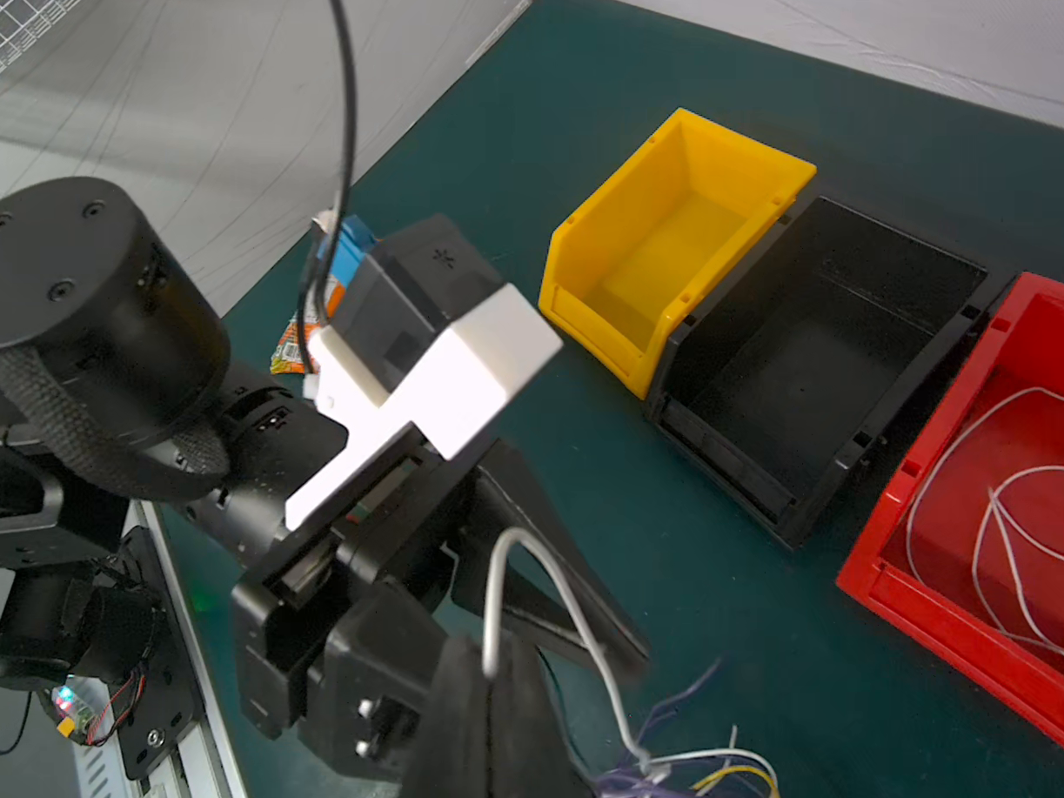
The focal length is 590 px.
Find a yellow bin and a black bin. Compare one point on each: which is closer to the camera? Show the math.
Yellow bin: pixel (658, 236), depth: about 50.6 cm
Black bin: pixel (819, 334), depth: about 42.0 cm
Compare the depths: 42.0 < 50.6
Closer: black bin
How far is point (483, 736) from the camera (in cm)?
7.1
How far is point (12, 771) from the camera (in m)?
0.502
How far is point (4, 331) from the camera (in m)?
0.150
